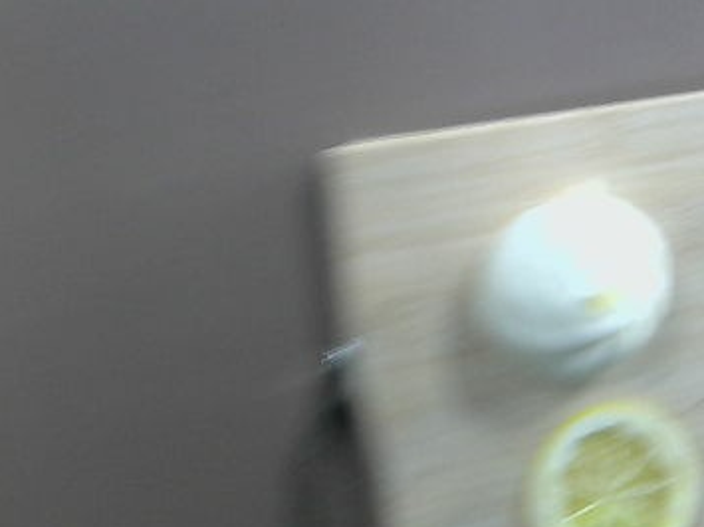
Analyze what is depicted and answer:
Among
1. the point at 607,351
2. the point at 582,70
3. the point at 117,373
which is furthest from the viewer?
the point at 582,70

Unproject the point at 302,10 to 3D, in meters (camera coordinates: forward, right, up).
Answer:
(0.302, -0.016, 0.082)

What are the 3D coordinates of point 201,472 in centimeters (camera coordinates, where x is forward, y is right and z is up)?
(30.6, -5.0, -6.9)

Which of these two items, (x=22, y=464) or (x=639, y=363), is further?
(x=639, y=363)

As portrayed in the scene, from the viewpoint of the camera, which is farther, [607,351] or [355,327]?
[355,327]

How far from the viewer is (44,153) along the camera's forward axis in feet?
0.953

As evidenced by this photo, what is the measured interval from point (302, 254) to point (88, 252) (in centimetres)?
6.8

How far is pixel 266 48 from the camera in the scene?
0.986 feet

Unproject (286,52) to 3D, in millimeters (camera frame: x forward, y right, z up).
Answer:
(302, -21, 69)

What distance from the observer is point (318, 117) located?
0.305 meters

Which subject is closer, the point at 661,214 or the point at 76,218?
the point at 76,218

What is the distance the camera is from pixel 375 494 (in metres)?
0.312

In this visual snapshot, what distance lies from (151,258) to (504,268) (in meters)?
0.112

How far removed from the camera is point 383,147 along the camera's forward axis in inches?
11.72

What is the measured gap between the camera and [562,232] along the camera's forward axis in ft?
0.918

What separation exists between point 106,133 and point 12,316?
0.209 feet

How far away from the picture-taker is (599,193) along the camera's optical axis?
1.018 ft

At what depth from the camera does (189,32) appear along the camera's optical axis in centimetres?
29.6

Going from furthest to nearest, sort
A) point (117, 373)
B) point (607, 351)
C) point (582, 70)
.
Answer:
point (582, 70) → point (117, 373) → point (607, 351)

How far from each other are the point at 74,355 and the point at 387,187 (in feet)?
0.371

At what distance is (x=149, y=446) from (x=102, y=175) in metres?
0.089

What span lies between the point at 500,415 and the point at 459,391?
0.017 metres

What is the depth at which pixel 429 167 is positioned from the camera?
30.0 cm
